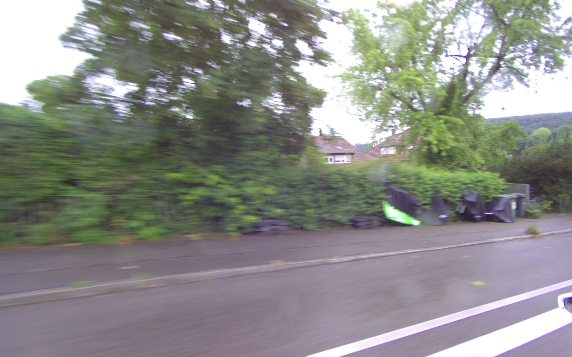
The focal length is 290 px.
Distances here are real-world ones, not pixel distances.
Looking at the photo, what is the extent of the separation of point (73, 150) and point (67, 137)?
0.25m

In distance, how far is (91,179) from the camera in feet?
18.9

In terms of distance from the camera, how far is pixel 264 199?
23.8ft

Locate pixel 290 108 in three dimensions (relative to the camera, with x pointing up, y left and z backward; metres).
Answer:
(1.66, -0.05, -7.04)

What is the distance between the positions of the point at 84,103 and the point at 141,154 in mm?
1874

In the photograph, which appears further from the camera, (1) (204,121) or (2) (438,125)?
(2) (438,125)

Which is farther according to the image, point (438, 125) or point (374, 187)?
point (438, 125)

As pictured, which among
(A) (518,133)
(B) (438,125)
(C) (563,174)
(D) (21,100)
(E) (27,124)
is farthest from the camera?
(A) (518,133)

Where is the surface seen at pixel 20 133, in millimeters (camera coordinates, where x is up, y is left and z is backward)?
(803, 4754, -5211)

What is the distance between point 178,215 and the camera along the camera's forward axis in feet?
21.4

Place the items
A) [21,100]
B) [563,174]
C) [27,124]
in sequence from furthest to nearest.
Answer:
1. [563,174]
2. [21,100]
3. [27,124]

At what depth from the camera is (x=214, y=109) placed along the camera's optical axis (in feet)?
20.4

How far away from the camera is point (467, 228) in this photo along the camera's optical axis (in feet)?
28.3

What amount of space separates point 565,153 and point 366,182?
13.3m

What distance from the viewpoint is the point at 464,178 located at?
10.7m

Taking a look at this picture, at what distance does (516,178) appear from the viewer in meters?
16.4

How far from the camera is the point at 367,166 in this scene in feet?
29.5

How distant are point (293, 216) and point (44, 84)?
6.87 metres

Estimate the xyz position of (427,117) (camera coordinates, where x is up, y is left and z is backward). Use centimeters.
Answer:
(277, -637, -1344)

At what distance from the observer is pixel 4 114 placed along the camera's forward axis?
5.14 m

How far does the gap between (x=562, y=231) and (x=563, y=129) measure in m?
8.61

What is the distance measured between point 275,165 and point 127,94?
405cm
